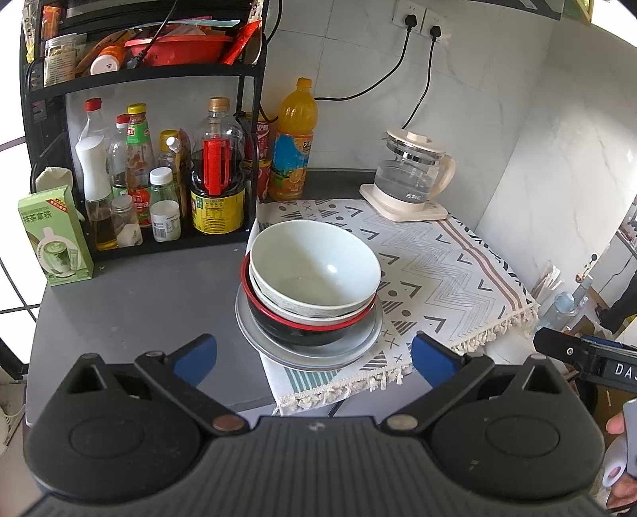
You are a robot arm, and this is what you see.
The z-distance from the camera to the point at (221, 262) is 49.7 centimeters.
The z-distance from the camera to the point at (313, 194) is 71.5 centimeters.
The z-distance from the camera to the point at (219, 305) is 43.0 centimeters.
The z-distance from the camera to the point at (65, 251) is 34.6 centimeters.
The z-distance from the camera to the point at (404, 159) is 62.5 centimeters.
